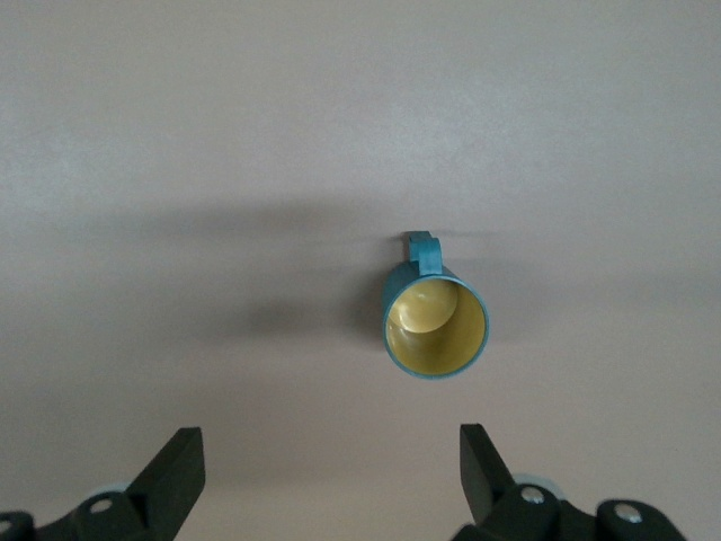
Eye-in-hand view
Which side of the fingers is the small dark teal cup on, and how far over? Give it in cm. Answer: Right 8.2 cm.
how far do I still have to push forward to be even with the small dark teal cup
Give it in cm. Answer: 26.0 cm.
